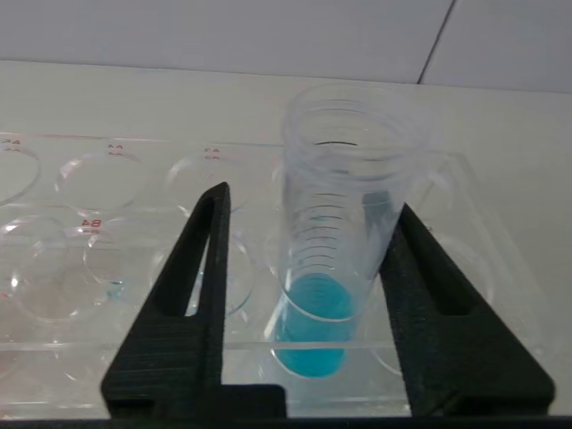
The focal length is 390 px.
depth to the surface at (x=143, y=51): 296 millimetres
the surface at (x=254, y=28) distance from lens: 288 millimetres
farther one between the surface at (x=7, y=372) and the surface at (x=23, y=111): The surface at (x=23, y=111)
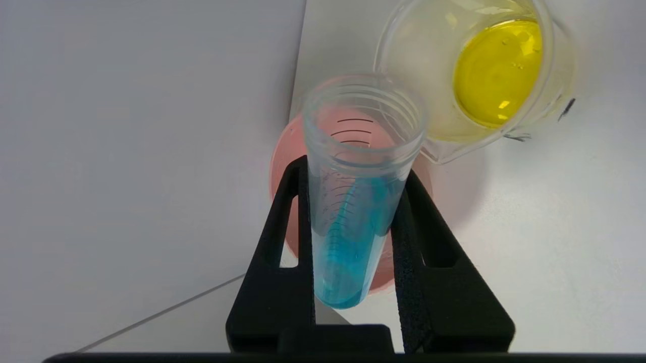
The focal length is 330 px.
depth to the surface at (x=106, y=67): 227 millimetres
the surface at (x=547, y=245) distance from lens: 230 millimetres
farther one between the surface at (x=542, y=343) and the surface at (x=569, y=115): The surface at (x=542, y=343)
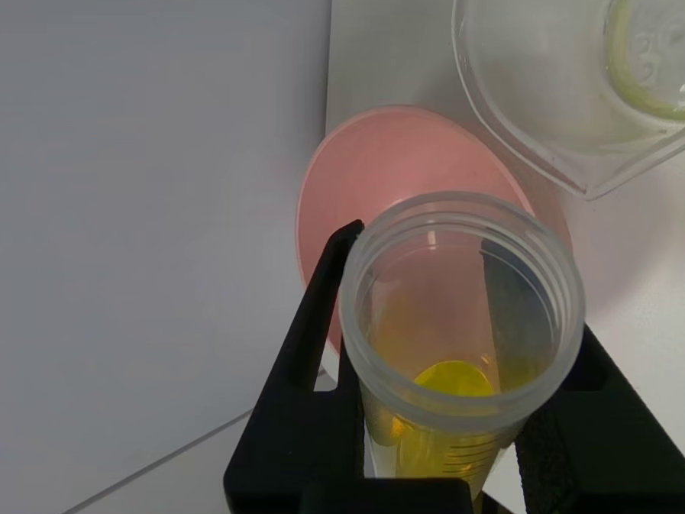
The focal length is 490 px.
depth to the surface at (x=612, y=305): 237 millimetres
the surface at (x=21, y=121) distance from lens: 224 millimetres
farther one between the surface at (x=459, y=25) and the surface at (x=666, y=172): The surface at (x=459, y=25)
